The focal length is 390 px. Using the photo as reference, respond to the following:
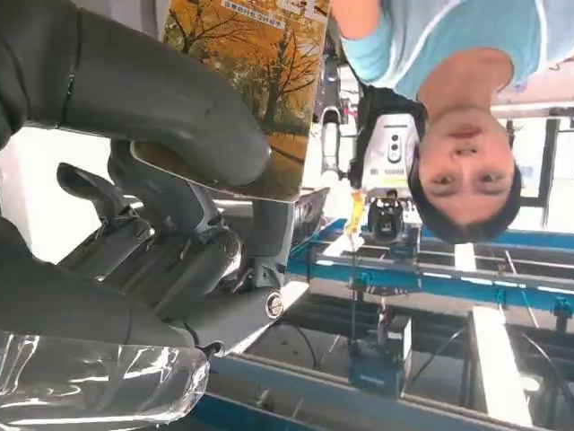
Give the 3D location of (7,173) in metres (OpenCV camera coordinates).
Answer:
(-2.352, -0.352, 3.065)

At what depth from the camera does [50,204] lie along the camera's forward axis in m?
3.294

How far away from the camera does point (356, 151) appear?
1.954 meters

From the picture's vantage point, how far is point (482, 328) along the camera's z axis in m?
3.121

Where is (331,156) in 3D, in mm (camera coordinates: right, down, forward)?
(215, -291, 1953)

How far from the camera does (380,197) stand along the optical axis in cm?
194.3

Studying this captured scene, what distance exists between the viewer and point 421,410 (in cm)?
212.8

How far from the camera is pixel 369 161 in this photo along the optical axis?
1.883 metres

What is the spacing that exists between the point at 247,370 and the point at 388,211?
137.9 cm

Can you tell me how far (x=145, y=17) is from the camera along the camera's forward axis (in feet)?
5.933

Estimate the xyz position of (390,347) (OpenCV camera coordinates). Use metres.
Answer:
(0.532, 0.683, 2.056)

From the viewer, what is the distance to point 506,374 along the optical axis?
2495 millimetres

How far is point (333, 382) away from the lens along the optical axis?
2.323 metres
